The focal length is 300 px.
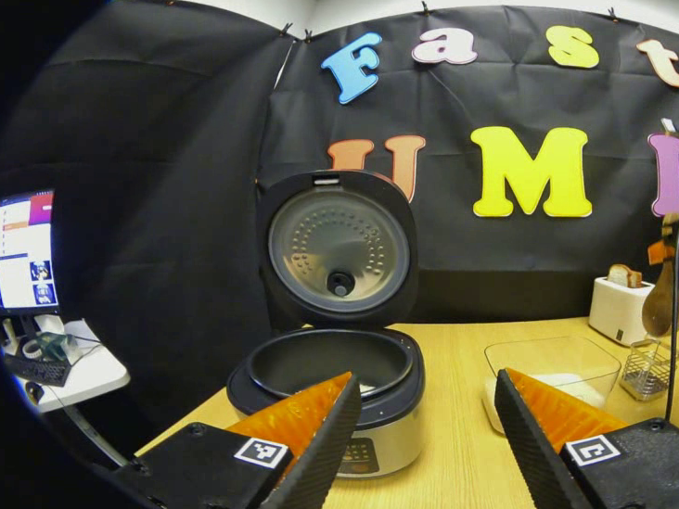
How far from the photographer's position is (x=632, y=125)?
417mm

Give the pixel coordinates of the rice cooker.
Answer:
(369, 382)

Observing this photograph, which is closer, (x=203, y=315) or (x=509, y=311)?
(x=509, y=311)

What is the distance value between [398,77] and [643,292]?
975 millimetres

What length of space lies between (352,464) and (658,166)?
3.115 feet

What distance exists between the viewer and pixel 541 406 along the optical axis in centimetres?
8.2

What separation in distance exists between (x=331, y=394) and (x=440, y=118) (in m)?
0.843

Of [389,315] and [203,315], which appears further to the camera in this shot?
[203,315]

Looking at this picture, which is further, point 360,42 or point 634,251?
point 360,42

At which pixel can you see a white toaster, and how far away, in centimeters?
(619, 306), 41.9 centimeters

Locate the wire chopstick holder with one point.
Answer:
(646, 370)

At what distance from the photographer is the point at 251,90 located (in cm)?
89.6

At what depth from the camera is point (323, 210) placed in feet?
1.165

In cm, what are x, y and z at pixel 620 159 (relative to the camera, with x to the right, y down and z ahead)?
(69.4, -29.5, 46.0)

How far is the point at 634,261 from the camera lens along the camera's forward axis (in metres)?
0.479

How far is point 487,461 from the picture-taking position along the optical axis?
235 mm

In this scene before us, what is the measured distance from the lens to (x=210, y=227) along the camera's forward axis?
2.893 ft

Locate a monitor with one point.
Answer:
(22, 250)

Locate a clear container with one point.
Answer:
(551, 366)

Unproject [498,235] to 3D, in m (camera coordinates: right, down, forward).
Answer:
(0.408, -0.056, 0.678)

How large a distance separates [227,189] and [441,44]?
34.34 inches

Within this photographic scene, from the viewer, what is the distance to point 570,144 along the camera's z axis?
1.750 feet

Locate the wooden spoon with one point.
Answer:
[660,306]
